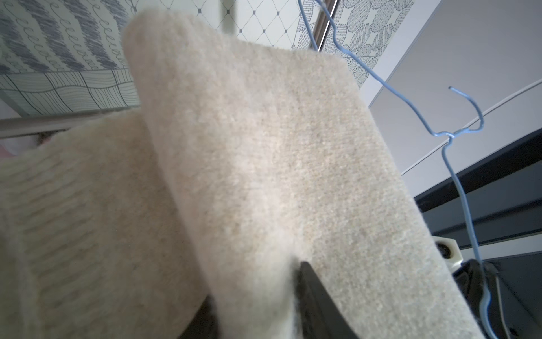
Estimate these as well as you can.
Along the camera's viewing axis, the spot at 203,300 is 0.075 meters out.
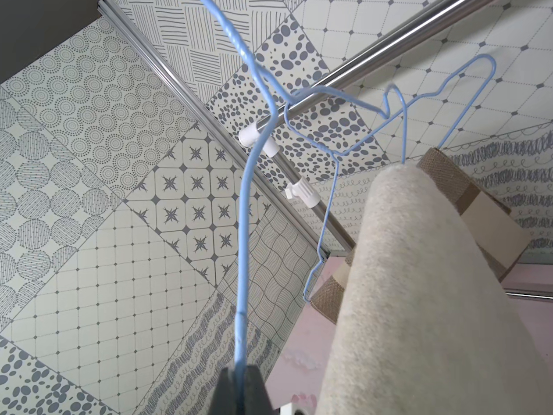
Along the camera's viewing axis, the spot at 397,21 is 0.467 meters out.
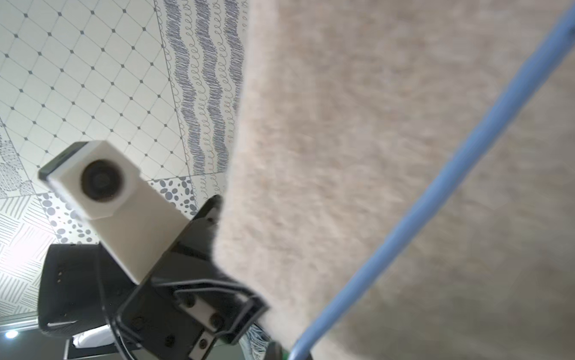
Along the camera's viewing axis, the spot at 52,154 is 0.622 meters out.
